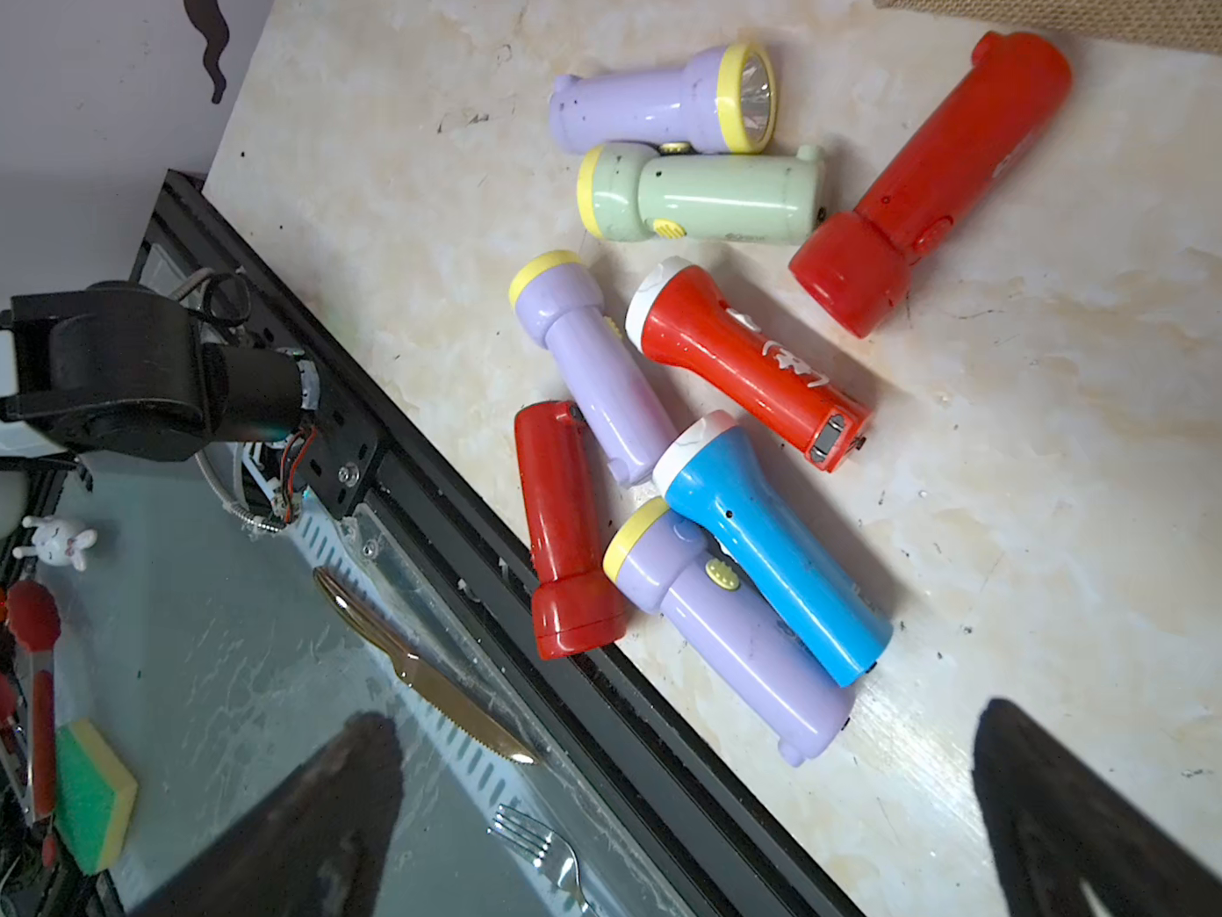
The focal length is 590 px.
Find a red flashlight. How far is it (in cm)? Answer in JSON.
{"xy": [857, 260], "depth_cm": 23.7}
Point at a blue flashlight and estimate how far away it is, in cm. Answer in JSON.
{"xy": [710, 480], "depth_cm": 25.7}
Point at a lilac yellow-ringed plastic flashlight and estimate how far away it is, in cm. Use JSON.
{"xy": [552, 292], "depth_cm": 30.5}
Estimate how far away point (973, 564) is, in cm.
24.9
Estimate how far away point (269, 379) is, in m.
0.402
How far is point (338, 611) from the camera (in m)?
0.409
